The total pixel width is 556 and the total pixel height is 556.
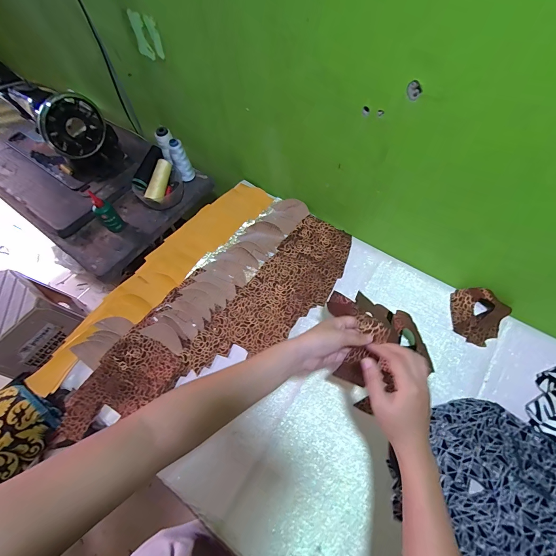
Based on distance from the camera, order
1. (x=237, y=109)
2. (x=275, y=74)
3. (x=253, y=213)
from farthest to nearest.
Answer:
(x=253, y=213) → (x=237, y=109) → (x=275, y=74)

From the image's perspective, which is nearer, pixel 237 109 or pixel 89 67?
pixel 237 109

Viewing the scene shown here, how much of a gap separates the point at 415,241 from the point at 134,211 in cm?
69.0

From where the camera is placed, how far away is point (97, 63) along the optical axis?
3.429 feet

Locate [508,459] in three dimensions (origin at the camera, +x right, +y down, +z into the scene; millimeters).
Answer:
(352, 277, 451)

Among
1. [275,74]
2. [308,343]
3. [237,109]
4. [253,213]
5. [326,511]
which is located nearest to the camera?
[308,343]

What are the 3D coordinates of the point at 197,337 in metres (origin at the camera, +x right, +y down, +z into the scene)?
(-0.160, 0.118, 0.591)

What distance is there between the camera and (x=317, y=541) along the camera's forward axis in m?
0.442

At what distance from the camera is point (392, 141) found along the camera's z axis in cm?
47.0

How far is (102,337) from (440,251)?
69.6 centimetres

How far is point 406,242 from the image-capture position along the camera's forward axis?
2.008 ft

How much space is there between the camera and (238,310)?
0.616m

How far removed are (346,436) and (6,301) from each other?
50.64 inches

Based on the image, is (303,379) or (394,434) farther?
(303,379)

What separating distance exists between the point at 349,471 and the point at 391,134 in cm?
54.1

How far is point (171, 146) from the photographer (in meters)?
0.748

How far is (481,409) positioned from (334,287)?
0.326 m

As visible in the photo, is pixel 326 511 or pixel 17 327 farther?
pixel 17 327

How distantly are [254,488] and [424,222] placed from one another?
54.5cm

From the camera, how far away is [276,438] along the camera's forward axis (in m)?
0.506

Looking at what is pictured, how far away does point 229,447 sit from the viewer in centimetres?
50.5

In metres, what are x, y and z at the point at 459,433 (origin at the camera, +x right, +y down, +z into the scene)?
(0.288, 0.247, 0.469)

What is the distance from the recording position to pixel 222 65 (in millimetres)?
581
